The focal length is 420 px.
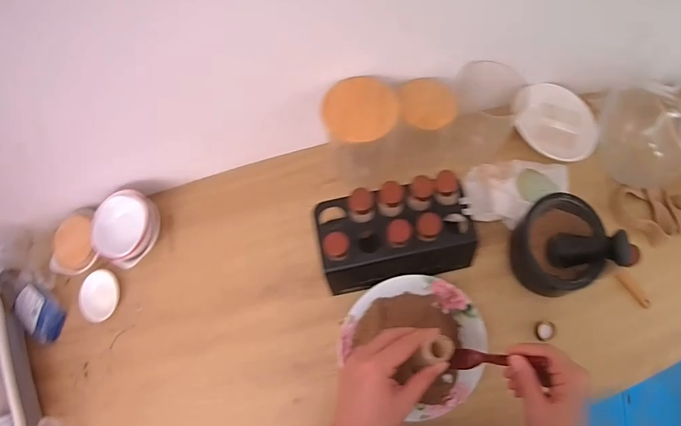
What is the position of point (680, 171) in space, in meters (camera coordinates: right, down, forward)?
(0.582, -0.084, 0.538)

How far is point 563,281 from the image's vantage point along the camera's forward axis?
1.675ft

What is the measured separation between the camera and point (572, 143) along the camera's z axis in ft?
1.964

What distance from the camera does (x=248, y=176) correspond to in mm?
688

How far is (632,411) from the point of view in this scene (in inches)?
38.13

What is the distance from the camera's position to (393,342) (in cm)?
39.3

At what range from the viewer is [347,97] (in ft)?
1.726

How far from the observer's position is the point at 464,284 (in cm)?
59.7

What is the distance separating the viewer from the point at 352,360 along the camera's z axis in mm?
382

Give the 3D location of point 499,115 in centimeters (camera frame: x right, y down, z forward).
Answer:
(23.4, -14.7, 57.8)

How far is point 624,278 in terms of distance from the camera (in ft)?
1.785

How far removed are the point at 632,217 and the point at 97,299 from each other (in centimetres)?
91.2

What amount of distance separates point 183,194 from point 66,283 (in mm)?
296

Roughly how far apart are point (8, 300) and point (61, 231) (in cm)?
21.9

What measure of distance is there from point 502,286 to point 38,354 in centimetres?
83.2

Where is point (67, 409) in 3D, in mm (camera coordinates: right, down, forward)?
(-487, 339, 564)
